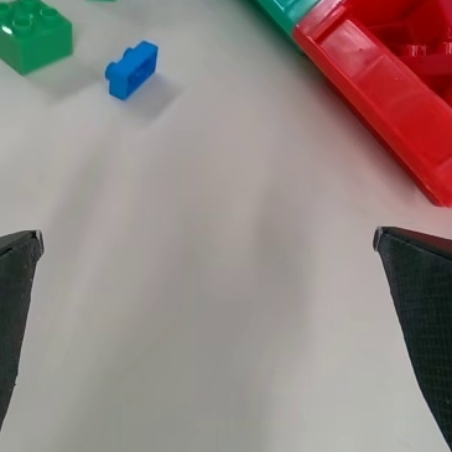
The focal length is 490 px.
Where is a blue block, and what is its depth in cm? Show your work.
Location: (130, 67)
Edge pixels: (109, 90), (155, 44)
Size in pixels = √((155 - 109)² + (90 - 44)²) = 65 px
True size ≈ 3.3 cm
Distance = focal length × true size / size in pixels = 490 × 3.3 / 65 = 24.9 cm
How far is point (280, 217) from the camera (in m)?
0.204
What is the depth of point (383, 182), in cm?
22.7
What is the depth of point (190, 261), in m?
0.184
